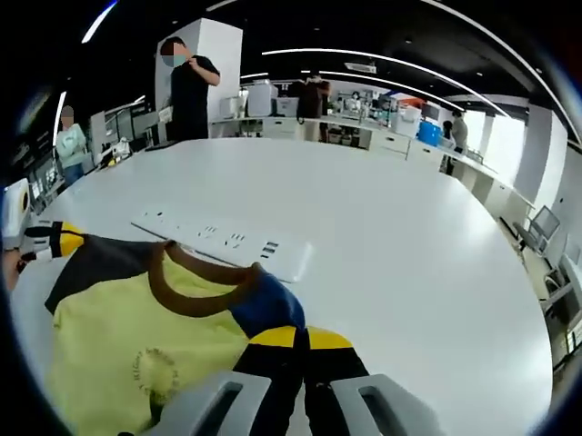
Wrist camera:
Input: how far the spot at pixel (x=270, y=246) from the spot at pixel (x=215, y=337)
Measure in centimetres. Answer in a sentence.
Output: The estimated distance from the spot at pixel (x=215, y=337) to the spot at pixel (x=270, y=246) is 11.4 centimetres.
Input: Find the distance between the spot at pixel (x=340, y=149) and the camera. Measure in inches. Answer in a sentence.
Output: The spot at pixel (x=340, y=149) has a depth from the camera of 22.6 inches.
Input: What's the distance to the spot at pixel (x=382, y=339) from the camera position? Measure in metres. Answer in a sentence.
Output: The spot at pixel (x=382, y=339) lies at roughly 0.124 metres from the camera.
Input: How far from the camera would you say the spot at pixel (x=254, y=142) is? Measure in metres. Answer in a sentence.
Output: The camera is separated from the spot at pixel (x=254, y=142) by 0.627 metres.
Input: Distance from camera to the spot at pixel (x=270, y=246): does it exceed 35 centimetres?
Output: No.
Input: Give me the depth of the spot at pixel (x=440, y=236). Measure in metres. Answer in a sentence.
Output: The spot at pixel (x=440, y=236) is at a depth of 0.227 metres.
